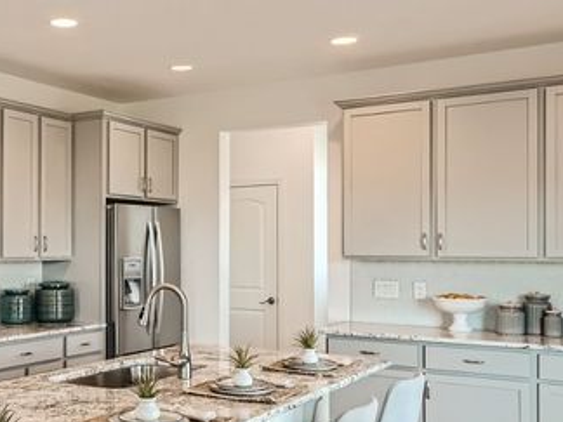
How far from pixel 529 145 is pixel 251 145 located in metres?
3.40

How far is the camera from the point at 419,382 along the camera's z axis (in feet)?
10.1

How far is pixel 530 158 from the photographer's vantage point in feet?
15.9

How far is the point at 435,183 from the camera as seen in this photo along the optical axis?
5.05 metres

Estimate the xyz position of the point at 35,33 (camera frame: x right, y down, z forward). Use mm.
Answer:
(-1400, -1010, 4201)

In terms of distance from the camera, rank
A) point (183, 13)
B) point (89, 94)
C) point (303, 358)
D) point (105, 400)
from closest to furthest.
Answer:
point (105, 400) → point (303, 358) → point (183, 13) → point (89, 94)

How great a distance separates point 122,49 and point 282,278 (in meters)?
3.43

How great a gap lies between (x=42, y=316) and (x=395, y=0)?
9.75 feet

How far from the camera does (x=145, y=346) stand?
551 centimetres

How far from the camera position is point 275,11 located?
13.3 ft

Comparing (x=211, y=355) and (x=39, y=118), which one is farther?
(x=39, y=118)

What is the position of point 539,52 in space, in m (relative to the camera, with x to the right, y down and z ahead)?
(1.50, -0.95, 5.13)

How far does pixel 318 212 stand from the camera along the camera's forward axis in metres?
5.57

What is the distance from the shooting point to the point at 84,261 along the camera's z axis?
521cm

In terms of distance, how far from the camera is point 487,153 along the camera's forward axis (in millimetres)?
4950

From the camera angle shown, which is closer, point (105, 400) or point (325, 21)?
point (105, 400)

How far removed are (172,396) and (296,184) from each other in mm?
5117

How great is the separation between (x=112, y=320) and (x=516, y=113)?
285cm

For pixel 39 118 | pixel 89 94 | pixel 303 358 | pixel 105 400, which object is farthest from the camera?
pixel 89 94

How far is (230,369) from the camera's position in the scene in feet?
10.2

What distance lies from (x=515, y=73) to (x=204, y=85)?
2114 millimetres

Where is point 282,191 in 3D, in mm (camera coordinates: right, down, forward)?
(-38, -178, 7626)
